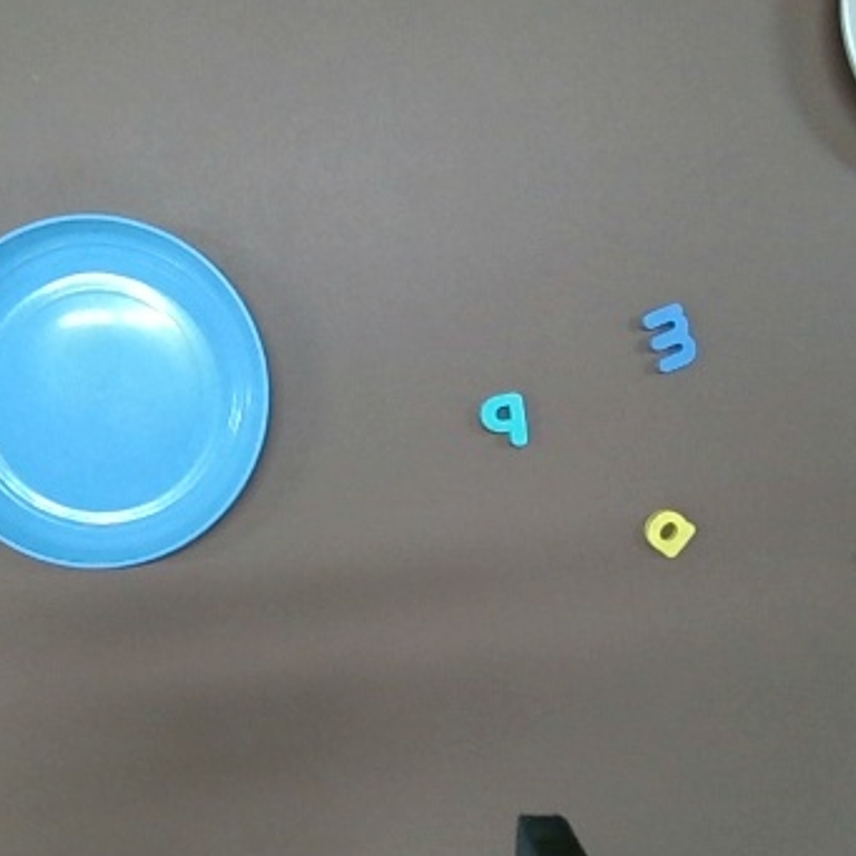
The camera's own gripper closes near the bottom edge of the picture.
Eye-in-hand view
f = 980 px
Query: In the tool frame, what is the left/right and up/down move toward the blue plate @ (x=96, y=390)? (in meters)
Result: left by 0.104 / up by 0.073
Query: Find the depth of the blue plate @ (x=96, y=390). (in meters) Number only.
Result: 0.558
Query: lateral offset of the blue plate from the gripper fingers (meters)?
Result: left by 0.104
